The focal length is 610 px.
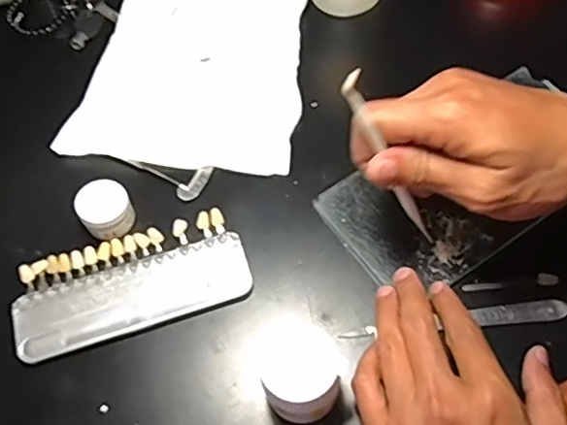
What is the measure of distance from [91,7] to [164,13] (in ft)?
0.215

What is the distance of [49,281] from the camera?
0.401m

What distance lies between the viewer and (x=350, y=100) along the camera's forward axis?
294 millimetres

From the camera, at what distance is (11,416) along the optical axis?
0.363 meters

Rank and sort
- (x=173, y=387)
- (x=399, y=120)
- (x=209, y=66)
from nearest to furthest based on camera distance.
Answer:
1. (x=399, y=120)
2. (x=173, y=387)
3. (x=209, y=66)

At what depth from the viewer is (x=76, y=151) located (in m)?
0.444

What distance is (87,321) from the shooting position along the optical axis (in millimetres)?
381

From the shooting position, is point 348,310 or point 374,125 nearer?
point 374,125

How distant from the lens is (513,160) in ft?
0.963

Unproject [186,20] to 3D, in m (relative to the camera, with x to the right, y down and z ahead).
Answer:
(-0.079, -0.158, 0.501)

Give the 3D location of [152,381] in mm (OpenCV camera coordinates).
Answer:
(-78, 102, 366)

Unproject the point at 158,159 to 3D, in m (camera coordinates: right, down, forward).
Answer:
(-0.091, -0.038, 0.443)

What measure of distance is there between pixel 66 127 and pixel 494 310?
327 millimetres

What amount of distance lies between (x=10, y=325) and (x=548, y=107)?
33.8 cm

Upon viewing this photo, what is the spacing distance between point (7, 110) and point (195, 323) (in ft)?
1.298

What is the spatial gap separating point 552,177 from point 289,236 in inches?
6.81

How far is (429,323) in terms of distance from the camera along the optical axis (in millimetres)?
332

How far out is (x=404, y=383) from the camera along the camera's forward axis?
32.1 cm

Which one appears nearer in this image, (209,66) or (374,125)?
(374,125)

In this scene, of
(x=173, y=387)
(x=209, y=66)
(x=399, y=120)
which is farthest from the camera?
(x=209, y=66)

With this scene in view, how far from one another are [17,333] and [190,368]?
11.2 cm

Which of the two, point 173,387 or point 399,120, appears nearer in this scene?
point 399,120

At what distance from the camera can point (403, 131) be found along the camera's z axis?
12.04 inches
